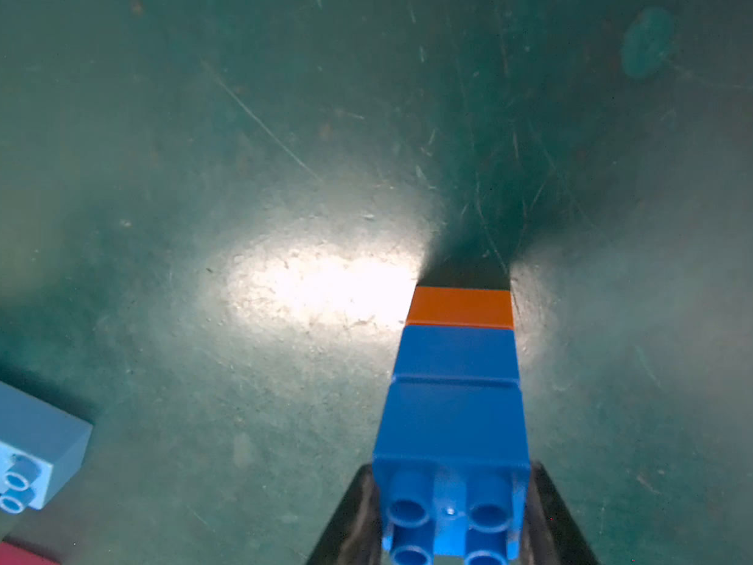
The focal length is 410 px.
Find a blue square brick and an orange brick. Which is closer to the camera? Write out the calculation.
Blue square brick: pixel (452, 464), depth ≈ 8.0 cm
Orange brick: pixel (440, 307), depth ≈ 12.3 cm
Compare the depths: 8.0 < 12.3
Answer: blue square brick
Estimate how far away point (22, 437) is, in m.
0.162
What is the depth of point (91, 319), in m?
0.157
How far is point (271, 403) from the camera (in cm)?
16.5
